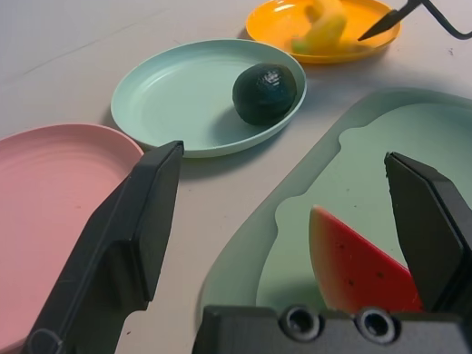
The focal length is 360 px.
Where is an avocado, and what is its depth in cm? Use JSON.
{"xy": [264, 94], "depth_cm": 32.0}
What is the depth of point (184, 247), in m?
0.264
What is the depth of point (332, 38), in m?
0.439
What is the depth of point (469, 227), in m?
0.084
